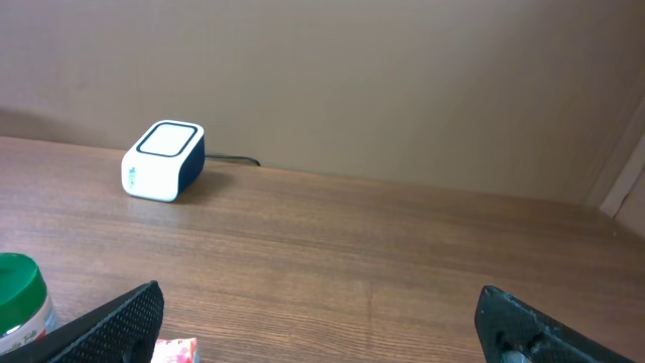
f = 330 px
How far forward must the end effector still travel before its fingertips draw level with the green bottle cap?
Close to 9.1 centimetres.

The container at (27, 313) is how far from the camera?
Roughly 21.5 centimetres from the viewpoint.

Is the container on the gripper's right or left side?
Left, that's it.

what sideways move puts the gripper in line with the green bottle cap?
19.5 centimetres left or so.

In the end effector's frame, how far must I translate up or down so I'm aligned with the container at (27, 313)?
Move 9.8 centimetres down.

